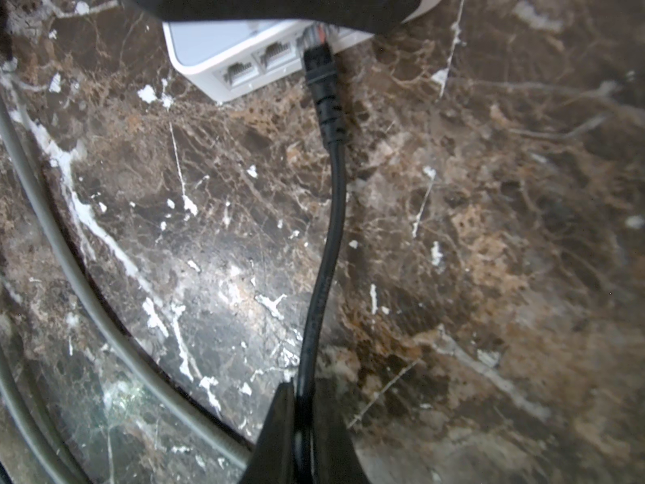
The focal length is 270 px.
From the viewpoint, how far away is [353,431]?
107mm

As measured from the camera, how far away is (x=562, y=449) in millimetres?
94

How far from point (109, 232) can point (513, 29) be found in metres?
0.187

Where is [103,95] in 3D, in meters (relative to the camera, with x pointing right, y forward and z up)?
(-0.112, 0.130, 0.070)

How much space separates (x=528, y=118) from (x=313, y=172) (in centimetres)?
7.5

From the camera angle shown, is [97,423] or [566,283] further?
[97,423]

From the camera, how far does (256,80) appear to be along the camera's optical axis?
0.107 metres

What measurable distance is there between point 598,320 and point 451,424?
5.6 centimetres

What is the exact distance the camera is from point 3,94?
14.4 centimetres

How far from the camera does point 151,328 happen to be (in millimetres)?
126

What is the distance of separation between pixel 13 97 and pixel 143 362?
16.2 cm

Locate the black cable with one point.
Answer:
[330, 234]

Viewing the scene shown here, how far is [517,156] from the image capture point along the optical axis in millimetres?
95

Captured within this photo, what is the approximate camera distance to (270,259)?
0.113 metres

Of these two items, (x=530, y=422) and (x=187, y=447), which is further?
(x=187, y=447)

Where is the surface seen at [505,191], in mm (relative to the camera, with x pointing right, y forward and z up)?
(61, 96, 16)

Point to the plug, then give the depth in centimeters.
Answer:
(321,79), 9.4 centimeters

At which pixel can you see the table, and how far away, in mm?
(504, 251), 97 mm

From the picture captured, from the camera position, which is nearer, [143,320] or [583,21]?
[583,21]

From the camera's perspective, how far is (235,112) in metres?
0.115

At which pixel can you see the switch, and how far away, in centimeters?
[218, 46], 9.3 centimeters
